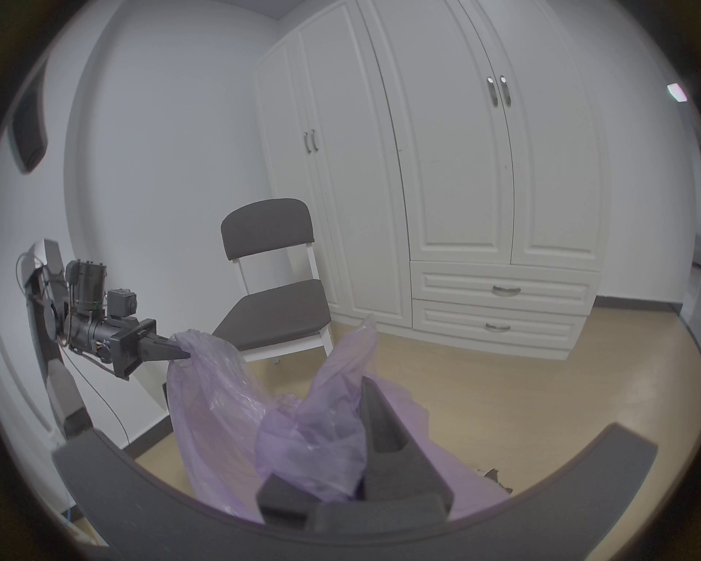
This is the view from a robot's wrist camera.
Operator: Between the spot at pixel (255, 164) and the spot at pixel (490, 176), what's closest to the camera? Use a full sentence.
Robot: Measured from the camera, the closer of the spot at pixel (255, 164) and the spot at pixel (490, 176) is the spot at pixel (490, 176).
Operator: From the camera, how far is the spot at pixel (374, 240)? [centimeters] Use a full sentence.
Robot: In this image, the depth of the spot at pixel (374, 240) is roughly 83.8 centimetres.
Operator: How far does the spot at pixel (270, 277) lie from the point of view of this shot? [centimeters] Use a full sentence.
Robot: The camera is separated from the spot at pixel (270, 277) by 127.8 centimetres.
Operator: Estimate how far from the lens the spot at pixel (525, 295) is. [centimeters] Use a full sentence.
Robot: The distance between the lens and the spot at pixel (525, 295) is 56.2 centimetres.
Operator: More than 150 centimetres between the camera and the spot at pixel (456, 301)? True or false?
Robot: False
Operator: Camera-to-spot at pixel (267, 211) range? [centimeters] Use a full sentence.
Robot: The distance from the camera to the spot at pixel (267, 211) is 70.3 centimetres.
Operator: I need the actual distance from the spot at pixel (255, 164) to the spot at pixel (374, 240), not the on-screen one. [centimeters] Use a full sentence.
Robot: The distance of the spot at pixel (255, 164) from the spot at pixel (374, 240) is about 87.4 centimetres.
Operator: Estimate how far the spot at pixel (267, 211) lies from the spot at pixel (525, 295) in the physical scene. [centimeters] Use a full sentence.
Robot: The real-world distance between the spot at pixel (525, 295) and the spot at pixel (267, 211) is approximately 107.1 centimetres.
